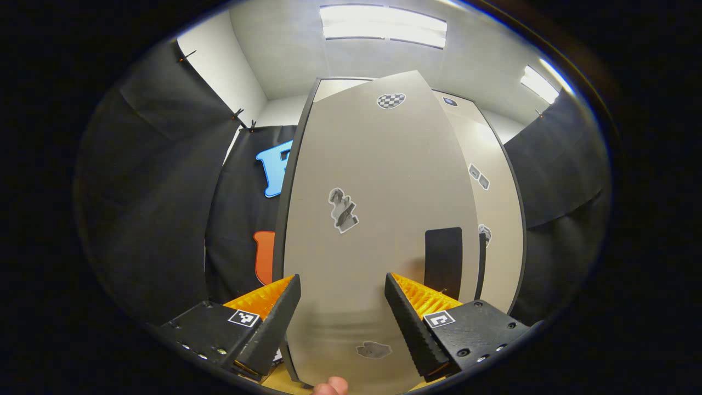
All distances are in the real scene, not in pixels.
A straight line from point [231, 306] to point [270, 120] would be 1883 millimeters long.
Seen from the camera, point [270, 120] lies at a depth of 1486 millimeters.
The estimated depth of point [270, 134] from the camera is 915 millimeters.
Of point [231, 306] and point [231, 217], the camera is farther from point [231, 217].
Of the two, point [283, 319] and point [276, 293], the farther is point [276, 293].
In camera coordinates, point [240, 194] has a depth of 750 millimeters.
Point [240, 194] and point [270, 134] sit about 458 millimeters from each other.
